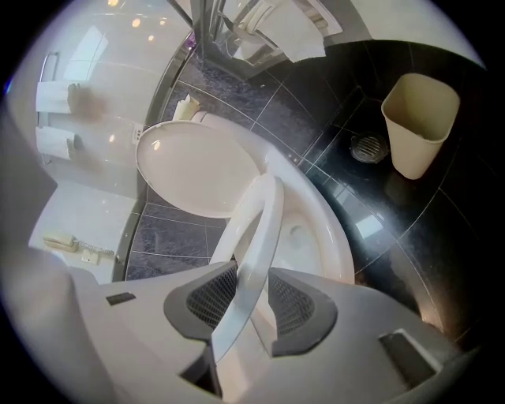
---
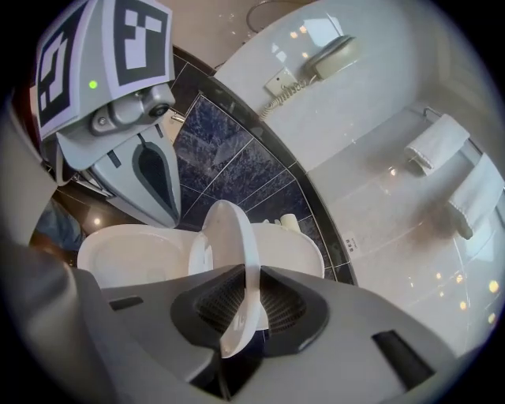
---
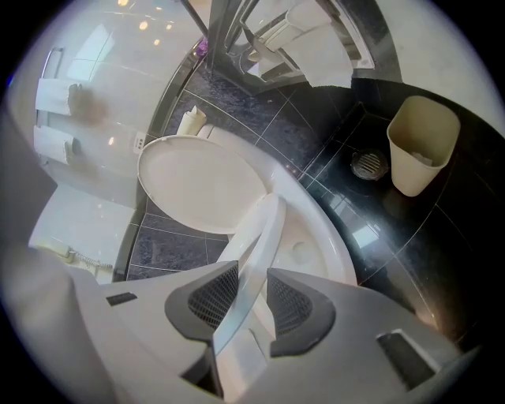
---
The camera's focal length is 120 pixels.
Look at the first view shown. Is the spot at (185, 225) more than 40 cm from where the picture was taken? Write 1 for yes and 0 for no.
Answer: 1
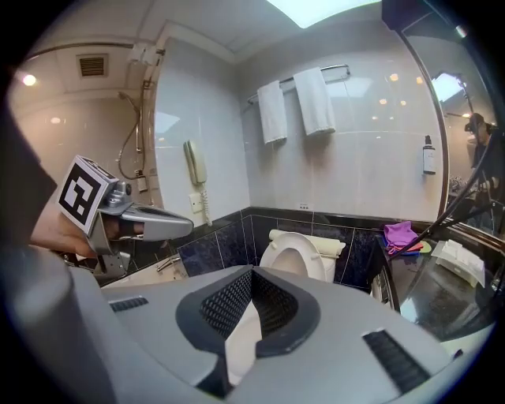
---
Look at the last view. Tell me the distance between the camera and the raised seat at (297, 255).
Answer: about 52.2 cm
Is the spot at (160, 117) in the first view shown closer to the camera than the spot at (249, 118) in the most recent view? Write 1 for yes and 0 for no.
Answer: 1
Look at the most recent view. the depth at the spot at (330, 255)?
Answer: about 51.5 cm
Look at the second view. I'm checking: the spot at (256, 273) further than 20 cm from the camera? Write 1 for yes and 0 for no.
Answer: 0
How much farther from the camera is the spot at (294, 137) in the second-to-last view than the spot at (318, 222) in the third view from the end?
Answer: 11.7 cm
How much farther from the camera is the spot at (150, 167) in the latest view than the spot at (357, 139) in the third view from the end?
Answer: 9.1 cm
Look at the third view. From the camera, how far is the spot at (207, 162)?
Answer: about 34.0 cm
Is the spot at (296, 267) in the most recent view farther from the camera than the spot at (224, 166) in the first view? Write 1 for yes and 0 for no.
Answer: 1
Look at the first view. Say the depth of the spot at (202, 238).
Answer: about 70.5 cm
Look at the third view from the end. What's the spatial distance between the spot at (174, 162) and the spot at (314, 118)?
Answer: about 48.5 cm
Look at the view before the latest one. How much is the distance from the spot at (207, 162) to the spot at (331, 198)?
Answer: about 64.1 cm
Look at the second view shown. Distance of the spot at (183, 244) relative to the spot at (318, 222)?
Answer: about 58.1 cm
